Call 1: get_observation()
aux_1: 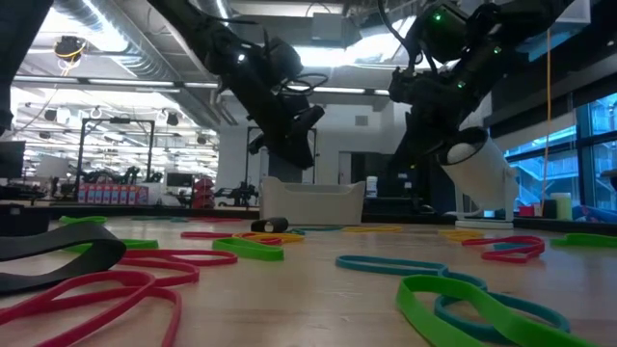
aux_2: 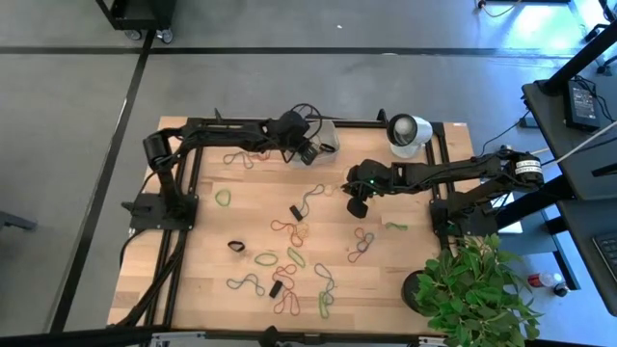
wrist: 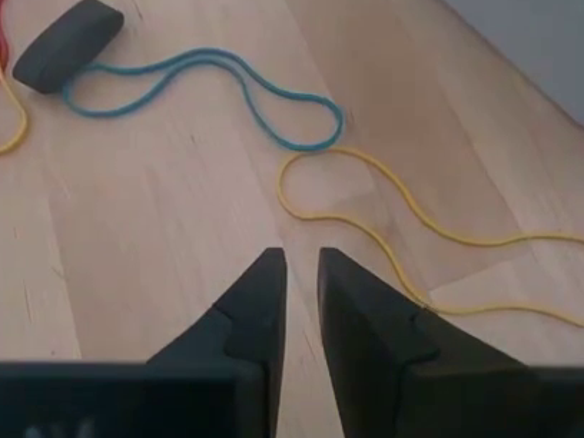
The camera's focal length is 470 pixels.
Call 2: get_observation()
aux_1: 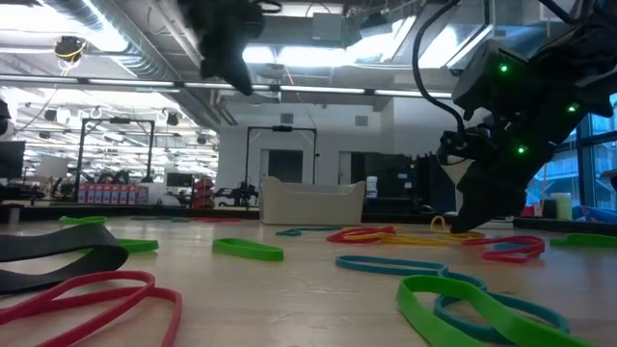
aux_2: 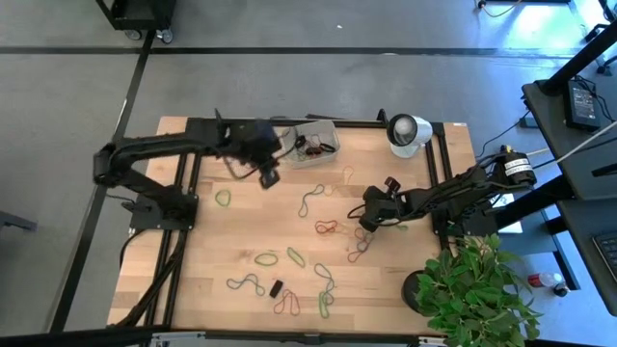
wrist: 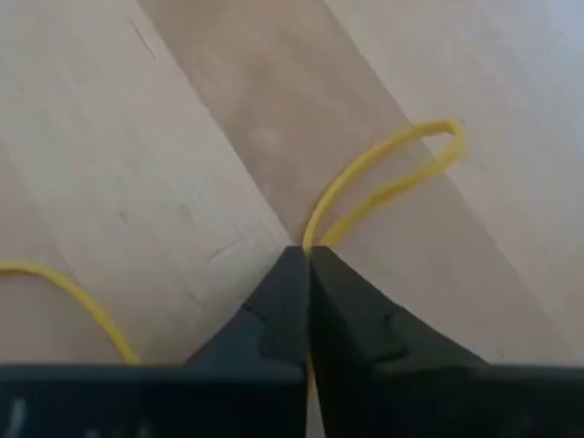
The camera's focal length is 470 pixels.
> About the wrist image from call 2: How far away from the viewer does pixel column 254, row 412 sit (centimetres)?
3.4 cm
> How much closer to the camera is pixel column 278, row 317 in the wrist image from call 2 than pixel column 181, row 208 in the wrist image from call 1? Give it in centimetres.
12.9 cm
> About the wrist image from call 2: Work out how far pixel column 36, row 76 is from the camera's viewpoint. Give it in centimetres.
8.8 cm
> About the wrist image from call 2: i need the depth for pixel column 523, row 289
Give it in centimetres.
11.4 cm
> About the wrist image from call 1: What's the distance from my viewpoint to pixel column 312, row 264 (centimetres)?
19.6 cm
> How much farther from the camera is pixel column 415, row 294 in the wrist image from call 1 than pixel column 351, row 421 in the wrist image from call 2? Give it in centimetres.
11.8 cm
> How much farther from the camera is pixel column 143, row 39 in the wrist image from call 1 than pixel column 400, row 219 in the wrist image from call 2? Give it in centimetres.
12.2 cm
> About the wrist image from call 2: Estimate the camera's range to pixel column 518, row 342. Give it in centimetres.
11.1 cm
